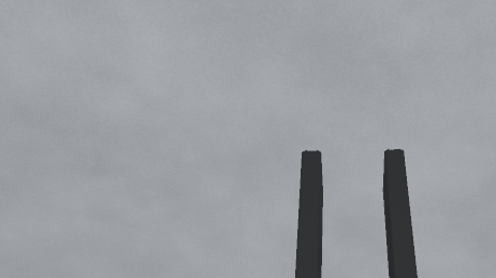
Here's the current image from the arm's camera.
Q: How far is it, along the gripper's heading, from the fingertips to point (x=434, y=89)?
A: 9.1 centimetres
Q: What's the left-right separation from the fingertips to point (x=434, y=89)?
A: Right 3.2 centimetres
